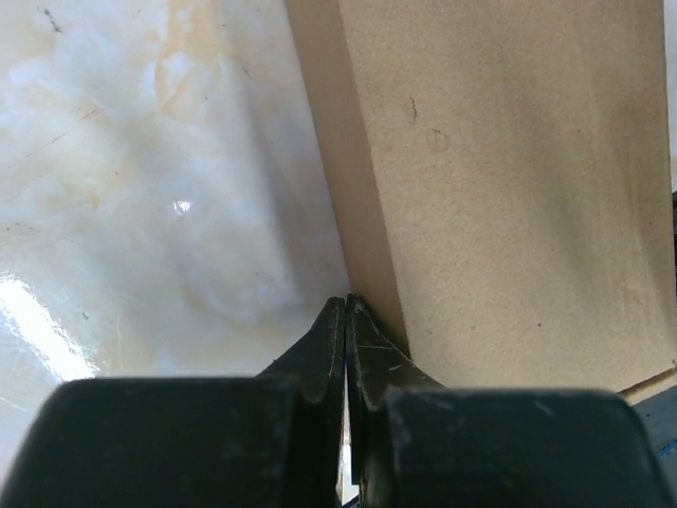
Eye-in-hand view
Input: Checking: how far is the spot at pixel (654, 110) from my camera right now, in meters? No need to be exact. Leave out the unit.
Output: 0.12
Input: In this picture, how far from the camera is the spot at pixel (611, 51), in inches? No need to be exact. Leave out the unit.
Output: 5
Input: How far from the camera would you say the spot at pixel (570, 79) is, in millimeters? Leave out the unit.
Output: 114
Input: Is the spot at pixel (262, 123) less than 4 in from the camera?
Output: no
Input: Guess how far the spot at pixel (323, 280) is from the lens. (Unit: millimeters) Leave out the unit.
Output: 149
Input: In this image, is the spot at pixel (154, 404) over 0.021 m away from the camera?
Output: yes
